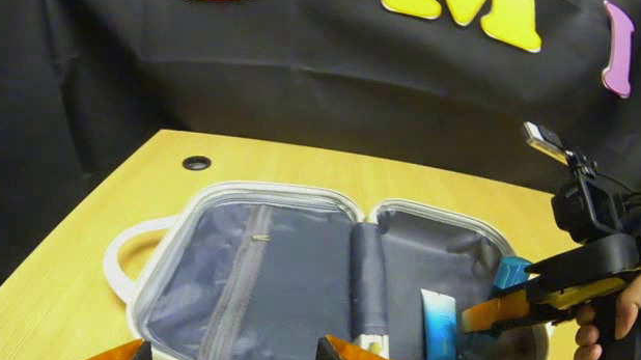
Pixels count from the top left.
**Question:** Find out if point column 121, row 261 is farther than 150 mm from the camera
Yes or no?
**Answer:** yes

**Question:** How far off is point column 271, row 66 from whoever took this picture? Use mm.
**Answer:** 587 mm

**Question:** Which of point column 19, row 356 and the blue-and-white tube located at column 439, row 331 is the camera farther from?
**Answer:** the blue-and-white tube located at column 439, row 331

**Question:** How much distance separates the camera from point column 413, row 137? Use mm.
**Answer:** 661 mm

